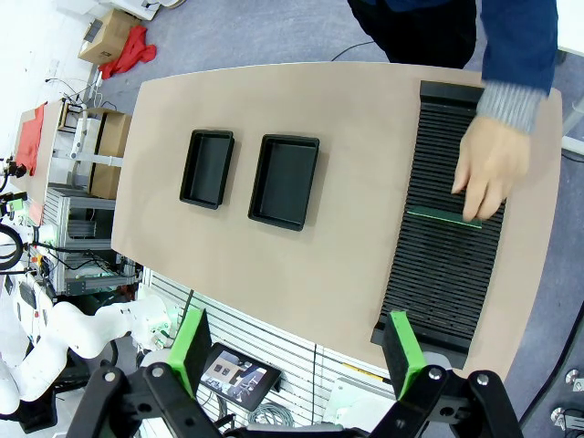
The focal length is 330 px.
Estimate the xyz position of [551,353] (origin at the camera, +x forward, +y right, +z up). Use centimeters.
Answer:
(105.9, 117.9, -56.8)

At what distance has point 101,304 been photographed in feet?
7.657

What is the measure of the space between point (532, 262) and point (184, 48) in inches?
98.79

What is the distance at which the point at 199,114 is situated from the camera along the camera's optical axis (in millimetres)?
833

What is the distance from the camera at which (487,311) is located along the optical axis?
49.3cm

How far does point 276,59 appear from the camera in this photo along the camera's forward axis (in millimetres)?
1725

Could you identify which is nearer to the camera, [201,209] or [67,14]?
[201,209]

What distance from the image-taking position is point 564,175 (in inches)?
41.68

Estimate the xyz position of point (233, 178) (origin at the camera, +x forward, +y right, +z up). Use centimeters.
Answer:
(76.8, -14.0, 11.9)

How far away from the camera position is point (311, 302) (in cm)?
66.5

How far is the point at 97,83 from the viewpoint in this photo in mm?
2794

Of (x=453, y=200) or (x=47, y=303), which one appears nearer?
(x=453, y=200)

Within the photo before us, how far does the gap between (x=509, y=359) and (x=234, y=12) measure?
239.6 cm

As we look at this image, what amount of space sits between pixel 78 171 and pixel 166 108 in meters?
2.196

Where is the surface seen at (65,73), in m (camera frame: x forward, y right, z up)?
(2.582, -2.398, 1.640)

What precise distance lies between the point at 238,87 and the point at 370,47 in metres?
1.043

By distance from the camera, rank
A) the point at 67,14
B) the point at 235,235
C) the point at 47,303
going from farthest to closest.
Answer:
the point at 67,14 > the point at 47,303 > the point at 235,235

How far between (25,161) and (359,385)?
2.410m

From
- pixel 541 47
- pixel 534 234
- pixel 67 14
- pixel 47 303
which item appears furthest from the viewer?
pixel 67 14

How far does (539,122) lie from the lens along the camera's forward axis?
1.460 feet

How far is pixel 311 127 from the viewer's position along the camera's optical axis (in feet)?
2.199

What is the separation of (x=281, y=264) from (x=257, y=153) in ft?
0.843

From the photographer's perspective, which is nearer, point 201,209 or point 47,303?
point 201,209
